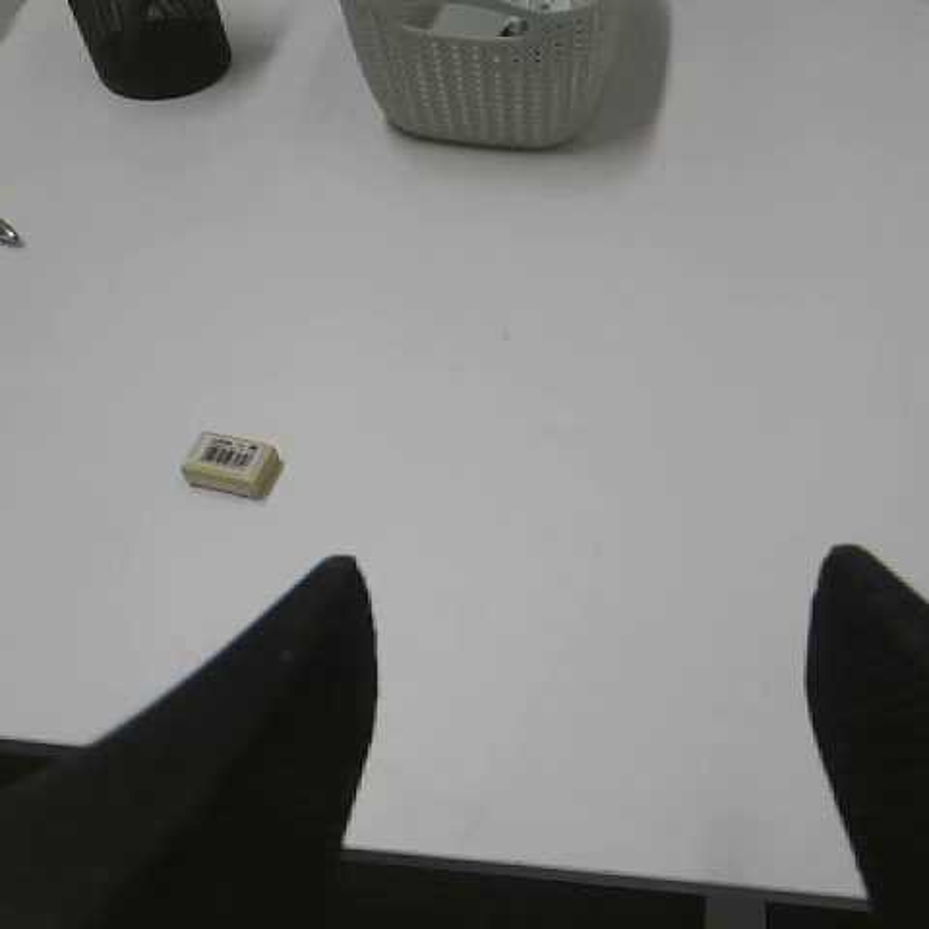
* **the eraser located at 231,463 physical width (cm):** 2.4
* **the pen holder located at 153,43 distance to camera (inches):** 21.2
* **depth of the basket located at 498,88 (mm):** 498
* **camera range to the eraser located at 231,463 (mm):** 390
